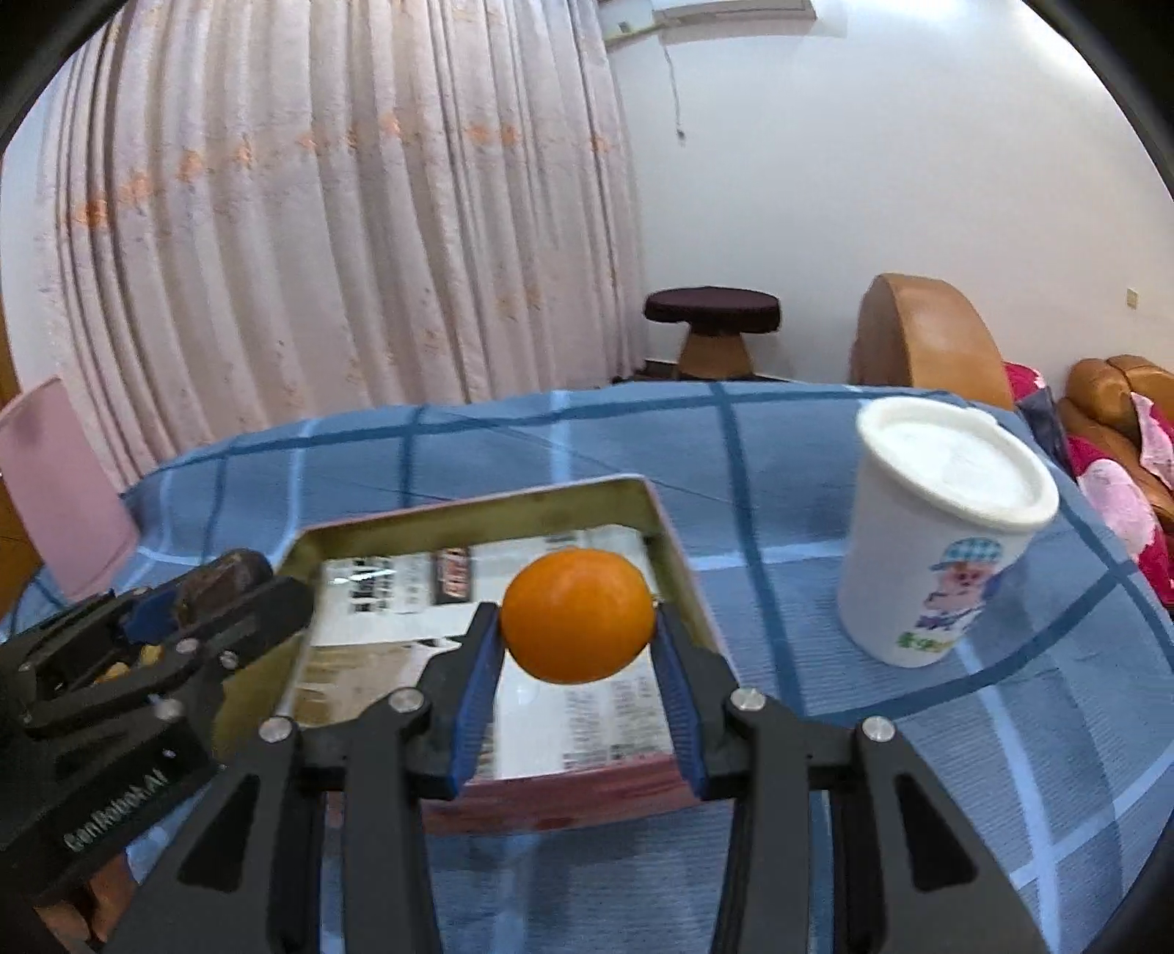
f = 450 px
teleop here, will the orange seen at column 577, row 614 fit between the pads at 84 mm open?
Yes
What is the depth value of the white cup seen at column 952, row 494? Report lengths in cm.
It's roughly 10.7 cm from the lens.
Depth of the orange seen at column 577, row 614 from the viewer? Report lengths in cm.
10.3 cm or so.
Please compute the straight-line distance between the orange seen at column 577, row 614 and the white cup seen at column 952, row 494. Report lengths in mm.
My estimate is 125 mm.
